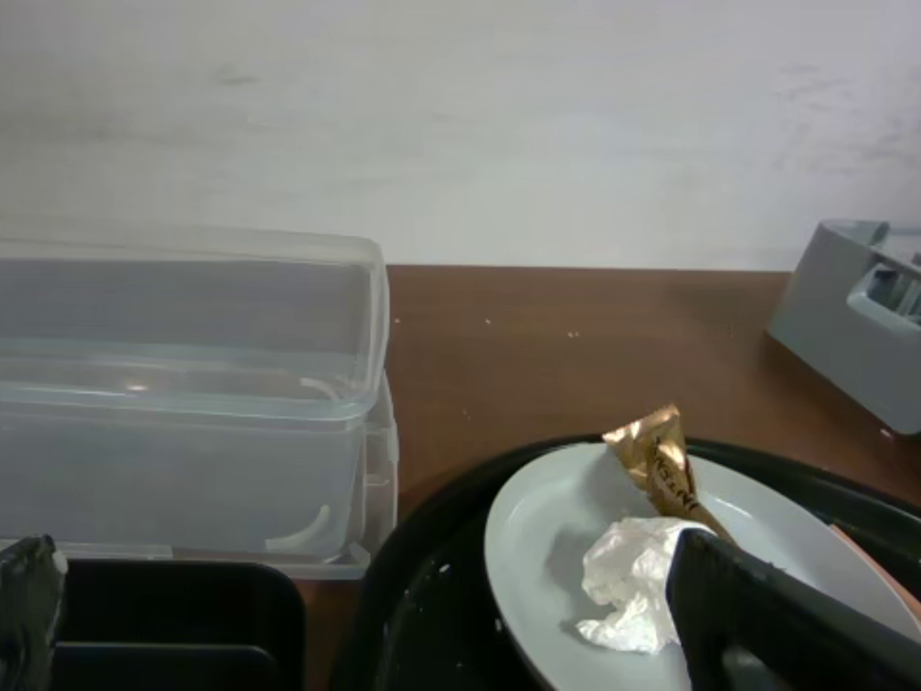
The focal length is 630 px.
the plate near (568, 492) forward separation from the fingertips along the approach axis (millimetres): 203
the plate left-right offset from the gripper axis (millimetres; use signs: + is right): 109
